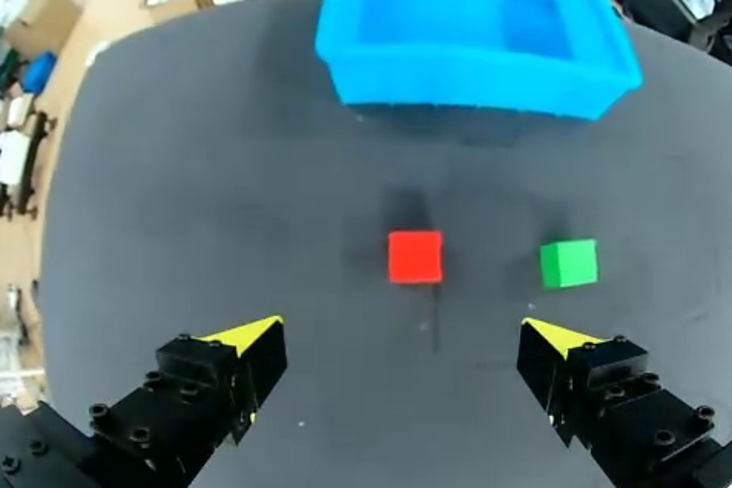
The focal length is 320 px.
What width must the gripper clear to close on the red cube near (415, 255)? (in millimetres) Around 33 millimetres across.
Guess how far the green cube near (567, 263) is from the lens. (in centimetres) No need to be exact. The depth is 19 centimetres.
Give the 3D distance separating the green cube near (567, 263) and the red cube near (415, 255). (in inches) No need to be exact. Around 4 inches.
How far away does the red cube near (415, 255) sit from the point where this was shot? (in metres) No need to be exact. 0.19 metres from the camera.
